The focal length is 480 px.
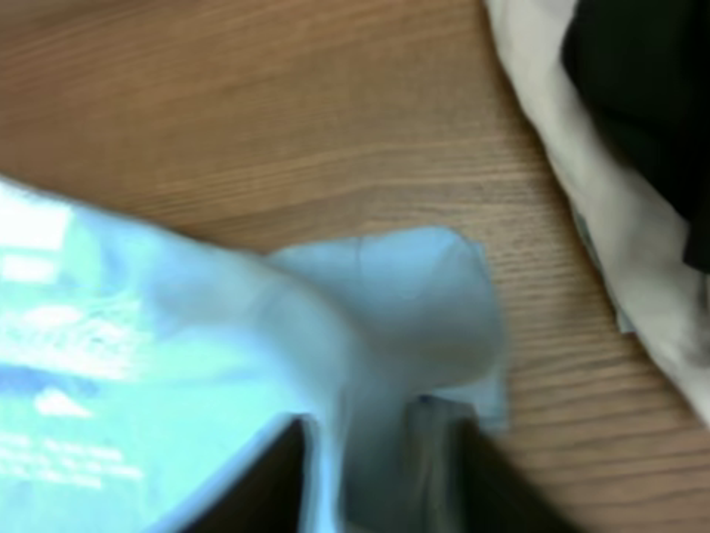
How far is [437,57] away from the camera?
272mm

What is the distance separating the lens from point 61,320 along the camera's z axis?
278mm

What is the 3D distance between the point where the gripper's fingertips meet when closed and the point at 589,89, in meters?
0.15

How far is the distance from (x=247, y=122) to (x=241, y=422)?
174mm

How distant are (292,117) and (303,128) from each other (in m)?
0.01

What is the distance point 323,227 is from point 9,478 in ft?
0.79

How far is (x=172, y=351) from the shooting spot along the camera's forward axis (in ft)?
0.86

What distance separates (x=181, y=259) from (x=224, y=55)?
133 millimetres

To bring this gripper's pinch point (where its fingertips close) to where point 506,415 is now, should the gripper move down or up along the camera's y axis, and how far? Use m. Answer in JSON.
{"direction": "down", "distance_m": 0.041}

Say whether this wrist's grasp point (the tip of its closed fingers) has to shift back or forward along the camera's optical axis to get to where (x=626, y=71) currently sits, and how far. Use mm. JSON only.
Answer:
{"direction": "forward", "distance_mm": 60}

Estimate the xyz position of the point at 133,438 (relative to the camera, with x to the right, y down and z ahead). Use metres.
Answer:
(-0.126, 0.099, 0.282)

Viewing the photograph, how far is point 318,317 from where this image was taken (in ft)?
0.81

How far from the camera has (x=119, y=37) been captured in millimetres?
322

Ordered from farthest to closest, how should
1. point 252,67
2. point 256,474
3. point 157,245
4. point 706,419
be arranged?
point 252,67 > point 157,245 > point 706,419 > point 256,474

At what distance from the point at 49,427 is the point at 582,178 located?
0.33 m

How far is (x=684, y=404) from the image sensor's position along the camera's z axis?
8.77 inches

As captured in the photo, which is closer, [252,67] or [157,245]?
[157,245]

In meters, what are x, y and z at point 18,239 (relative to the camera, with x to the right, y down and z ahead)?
(-0.194, -0.016, 0.286)

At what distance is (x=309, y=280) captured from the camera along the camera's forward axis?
0.27 meters

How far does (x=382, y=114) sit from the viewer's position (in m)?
0.28

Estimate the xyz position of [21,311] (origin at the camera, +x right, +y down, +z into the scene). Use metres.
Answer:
(-0.190, 0.026, 0.282)

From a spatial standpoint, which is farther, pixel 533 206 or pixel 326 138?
pixel 326 138

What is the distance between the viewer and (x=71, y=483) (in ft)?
0.94

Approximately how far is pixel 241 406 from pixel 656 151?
0.23m

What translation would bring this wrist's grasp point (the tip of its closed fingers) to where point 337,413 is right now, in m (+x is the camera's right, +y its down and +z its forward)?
(-0.013, 0.036, 0.137)

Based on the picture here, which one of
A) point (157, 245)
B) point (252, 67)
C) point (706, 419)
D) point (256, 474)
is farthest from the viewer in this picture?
point (252, 67)
